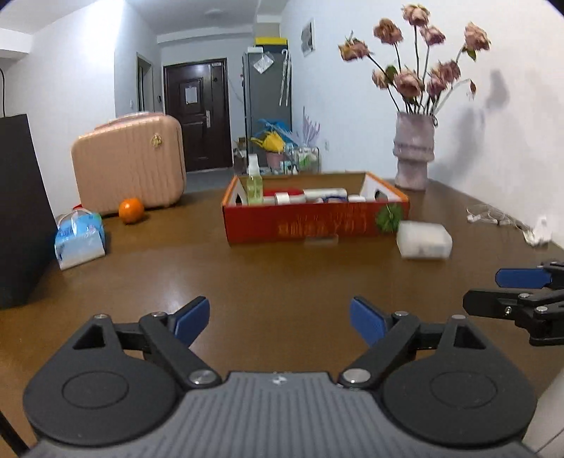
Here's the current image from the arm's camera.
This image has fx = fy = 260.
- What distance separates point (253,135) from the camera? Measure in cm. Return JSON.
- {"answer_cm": 295.4}
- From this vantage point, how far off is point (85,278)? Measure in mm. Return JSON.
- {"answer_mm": 345}
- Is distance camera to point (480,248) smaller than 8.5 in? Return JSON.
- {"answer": false}
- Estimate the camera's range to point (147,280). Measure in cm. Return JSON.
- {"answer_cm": 34.8}
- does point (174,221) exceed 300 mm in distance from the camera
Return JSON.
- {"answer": true}
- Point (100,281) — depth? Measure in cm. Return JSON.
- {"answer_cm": 34.1}
